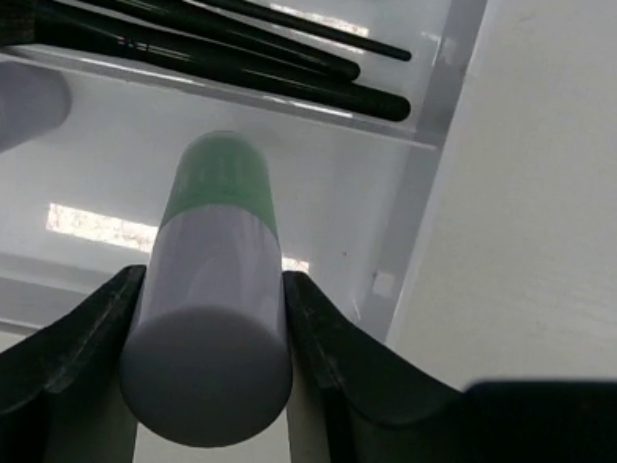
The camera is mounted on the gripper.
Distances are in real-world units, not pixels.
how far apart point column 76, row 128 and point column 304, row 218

Measured in 3D, the distance from point column 76, row 128 to point column 304, row 218 is 10.5 centimetres.

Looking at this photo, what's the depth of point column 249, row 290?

Looking through the camera, point column 249, row 290 is about 11.0 centimetres away.

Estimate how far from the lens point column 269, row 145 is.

Seen from the camera, point column 269, row 145 lies at a depth of 26.0 centimetres.

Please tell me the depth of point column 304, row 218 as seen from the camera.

The range from the camera to point column 304, row 218 is 27.1 centimetres.

